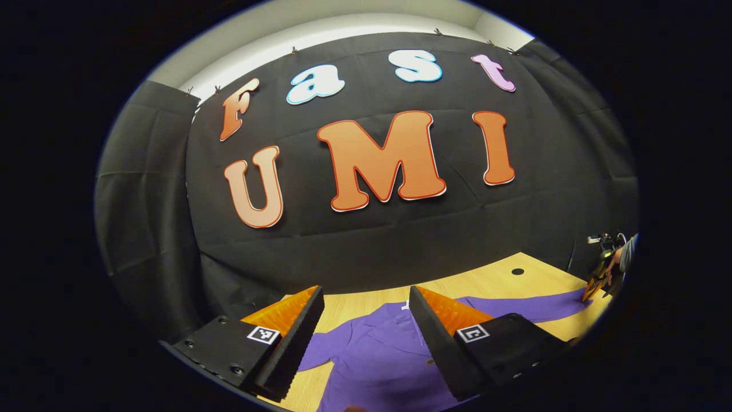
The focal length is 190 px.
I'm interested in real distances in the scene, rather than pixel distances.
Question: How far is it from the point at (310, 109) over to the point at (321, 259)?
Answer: The estimated distance from the point at (321, 259) to the point at (310, 109) is 681 mm.

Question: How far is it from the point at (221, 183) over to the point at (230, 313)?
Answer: The estimated distance from the point at (230, 313) to the point at (221, 183) is 797 mm.

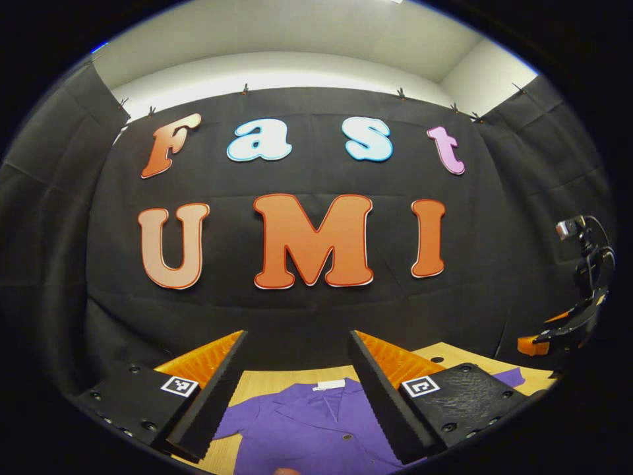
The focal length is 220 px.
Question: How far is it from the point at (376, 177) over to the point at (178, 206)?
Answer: The estimated distance from the point at (178, 206) to the point at (376, 177) is 762 mm.

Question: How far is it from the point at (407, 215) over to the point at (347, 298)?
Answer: The estimated distance from the point at (347, 298) to the point at (407, 215) is 417 mm.

